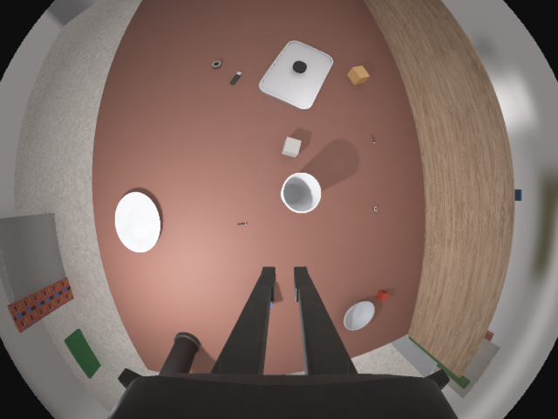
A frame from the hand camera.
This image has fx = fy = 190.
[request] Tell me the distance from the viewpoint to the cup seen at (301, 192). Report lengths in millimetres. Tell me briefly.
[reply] Looks like 492 mm.
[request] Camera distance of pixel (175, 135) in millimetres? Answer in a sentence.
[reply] It's roughly 445 mm from the lens.
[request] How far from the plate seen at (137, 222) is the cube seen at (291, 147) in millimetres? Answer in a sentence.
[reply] It's about 474 mm.
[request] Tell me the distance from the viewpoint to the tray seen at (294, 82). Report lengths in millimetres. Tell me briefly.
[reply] Looks like 473 mm.
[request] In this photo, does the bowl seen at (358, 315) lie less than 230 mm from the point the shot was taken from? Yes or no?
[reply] no
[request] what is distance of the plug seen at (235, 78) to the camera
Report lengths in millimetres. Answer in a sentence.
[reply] It's 447 mm away.
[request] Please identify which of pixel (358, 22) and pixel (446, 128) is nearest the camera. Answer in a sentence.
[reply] It looks like pixel (446, 128) is nearer.
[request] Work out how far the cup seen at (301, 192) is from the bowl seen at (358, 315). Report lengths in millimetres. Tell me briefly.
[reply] About 460 mm.
